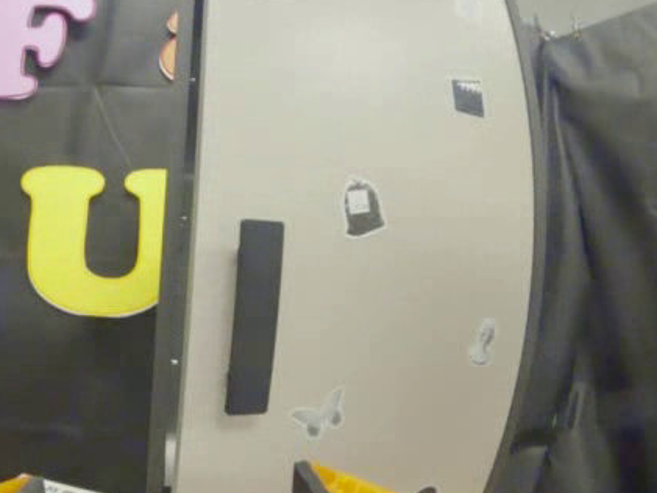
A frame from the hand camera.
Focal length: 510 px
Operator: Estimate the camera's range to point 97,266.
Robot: about 94.7 cm
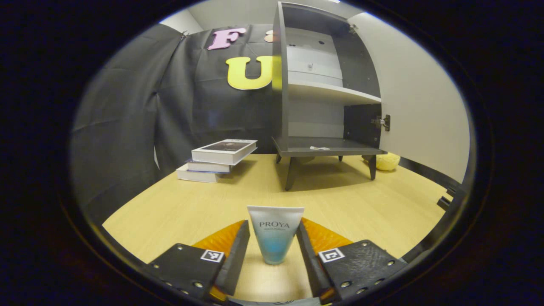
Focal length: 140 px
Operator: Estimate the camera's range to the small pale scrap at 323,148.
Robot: about 37.4 cm
